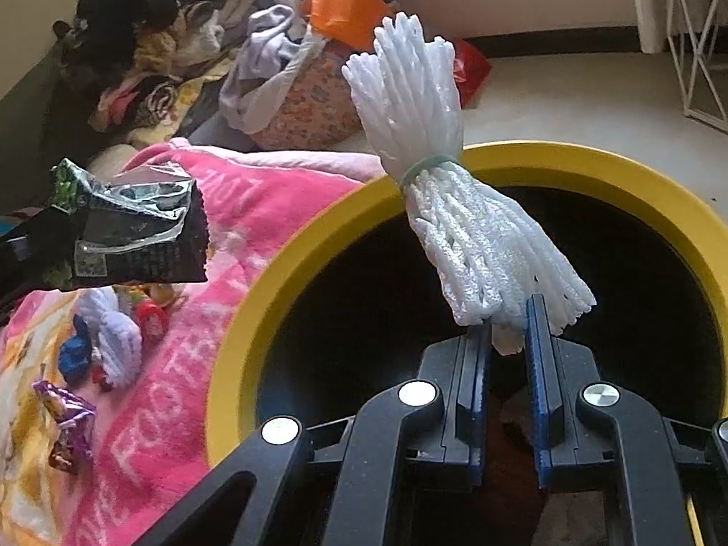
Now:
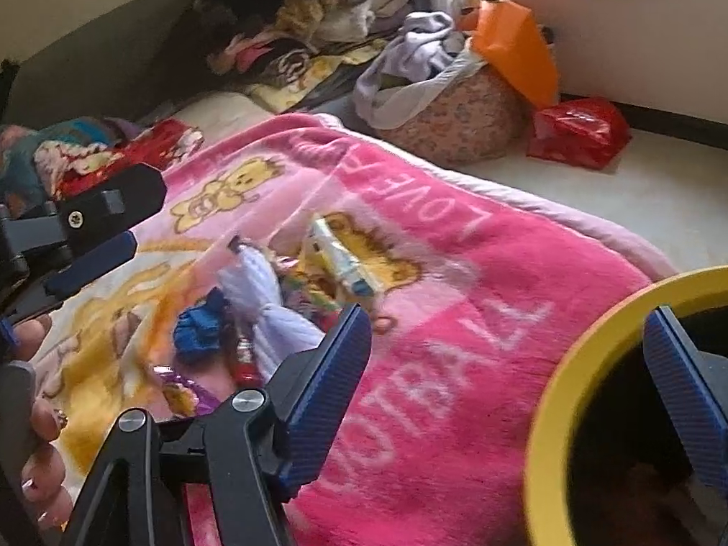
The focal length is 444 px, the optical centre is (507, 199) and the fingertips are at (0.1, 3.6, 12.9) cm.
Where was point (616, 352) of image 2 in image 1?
[306, 269]
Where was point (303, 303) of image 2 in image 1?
[126, 303]
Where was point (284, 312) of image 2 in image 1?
[114, 315]
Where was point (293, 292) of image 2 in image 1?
[123, 298]
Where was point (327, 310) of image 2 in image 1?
[138, 302]
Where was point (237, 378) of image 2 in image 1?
[98, 381]
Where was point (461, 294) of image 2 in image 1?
[235, 259]
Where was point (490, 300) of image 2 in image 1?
[251, 256]
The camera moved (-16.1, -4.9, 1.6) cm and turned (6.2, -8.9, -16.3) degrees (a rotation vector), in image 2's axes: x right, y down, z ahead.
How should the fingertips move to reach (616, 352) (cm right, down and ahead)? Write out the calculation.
In image 1: (306, 269)
Lens distortion: too large to triangulate
Estimated depth ≈ 24.0 cm
Right of the camera ≈ 6.3 cm
Down from the camera ≈ 8.8 cm
From the fingertips = (right, down, depth) − fingertips = (6.3, 8.8, 24.0) − (0.1, 3.6, 12.9) = (6.2, 5.2, 11.1) cm
Is that point where the fingertips would close? no
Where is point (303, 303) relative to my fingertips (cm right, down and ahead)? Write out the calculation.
In image 1: (126, 303)
Lens distortion: too large to triangulate
Estimated depth ≈ 31.5 cm
Right of the camera ≈ -16.0 cm
Down from the camera ≈ 8.2 cm
From the fingertips = (right, down, depth) − fingertips = (-16.0, 8.2, 31.5) − (0.1, 3.6, 12.9) = (-16.1, 4.6, 18.6) cm
Is that point where the fingertips would close? no
